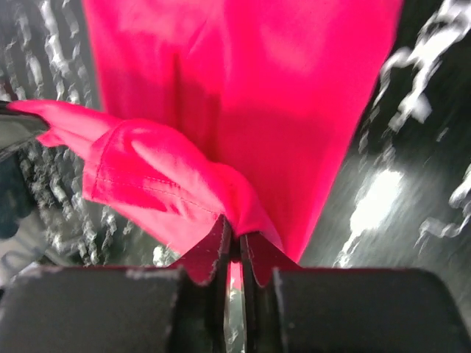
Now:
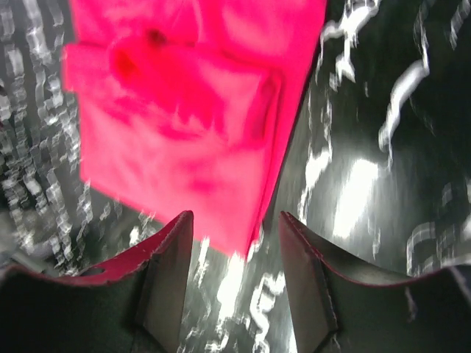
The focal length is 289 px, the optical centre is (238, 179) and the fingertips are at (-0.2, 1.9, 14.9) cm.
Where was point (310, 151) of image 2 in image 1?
[357, 200]
